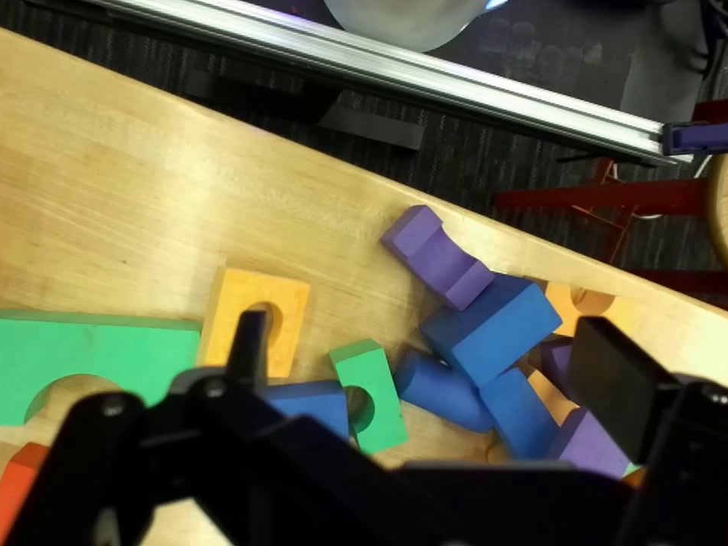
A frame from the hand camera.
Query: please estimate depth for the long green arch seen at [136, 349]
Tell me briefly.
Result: Roughly 38.5 cm from the viewpoint.
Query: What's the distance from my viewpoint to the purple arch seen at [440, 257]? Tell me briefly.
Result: It's roughly 43.0 cm from the lens.
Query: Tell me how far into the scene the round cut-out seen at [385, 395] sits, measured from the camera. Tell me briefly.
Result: Depth: 42.0 cm.
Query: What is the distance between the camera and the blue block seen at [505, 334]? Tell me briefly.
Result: Close to 39.1 cm.
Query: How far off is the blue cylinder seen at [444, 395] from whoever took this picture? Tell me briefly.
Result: 42.5 cm, roughly.
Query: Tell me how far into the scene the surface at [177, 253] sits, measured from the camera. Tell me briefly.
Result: Close to 42.1 cm.
